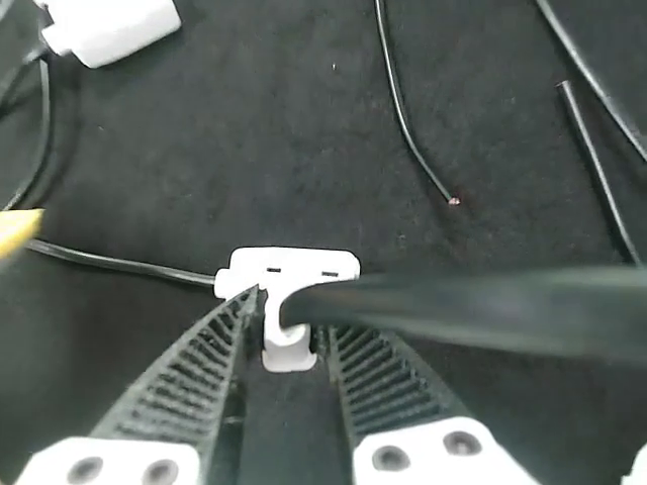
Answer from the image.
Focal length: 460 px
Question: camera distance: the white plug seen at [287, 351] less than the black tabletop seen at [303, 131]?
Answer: yep

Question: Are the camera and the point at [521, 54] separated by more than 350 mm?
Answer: nope

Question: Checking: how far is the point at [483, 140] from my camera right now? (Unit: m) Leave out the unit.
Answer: 0.193

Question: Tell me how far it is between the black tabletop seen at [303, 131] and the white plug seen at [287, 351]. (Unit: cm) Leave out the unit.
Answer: 11.1

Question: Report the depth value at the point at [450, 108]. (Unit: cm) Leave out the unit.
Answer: 19.8

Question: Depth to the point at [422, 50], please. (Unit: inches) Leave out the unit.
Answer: 8.1

